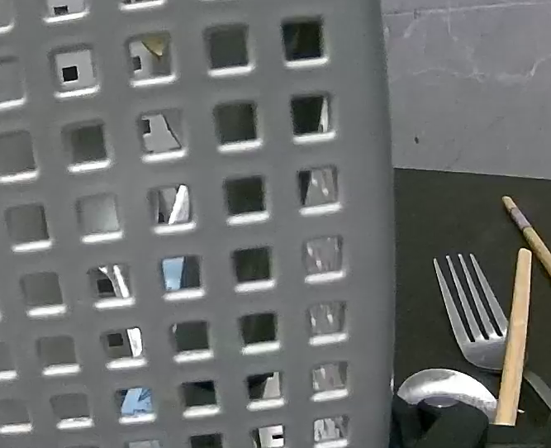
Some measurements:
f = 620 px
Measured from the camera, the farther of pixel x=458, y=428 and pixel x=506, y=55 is pixel x=506, y=55.
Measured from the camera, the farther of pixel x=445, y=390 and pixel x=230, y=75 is pixel x=445, y=390.
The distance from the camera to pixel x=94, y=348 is 0.09 m.
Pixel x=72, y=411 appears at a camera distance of 0.09 m.
